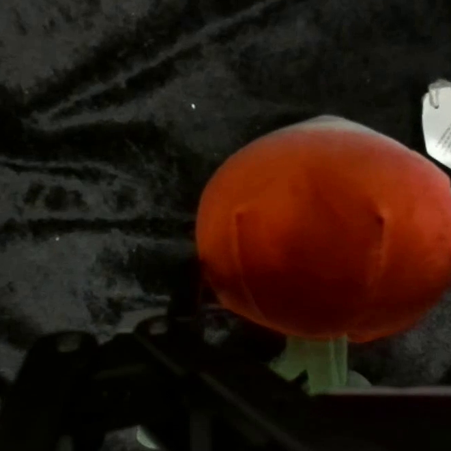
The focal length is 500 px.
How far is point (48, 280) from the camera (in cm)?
21.9
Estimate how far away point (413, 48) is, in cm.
18.0
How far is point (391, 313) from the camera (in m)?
0.137
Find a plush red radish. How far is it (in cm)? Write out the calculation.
Location: (334, 233)
Edge pixels: (244, 317), (413, 151)
Size in the image = √((413 − 244)² + (317 − 151)²) = 237 px
Real size ≈ 6.8 cm
Depth = focal length × real size ÷ size in the image = 500 × 6.8 ÷ 237 = 14.3 cm
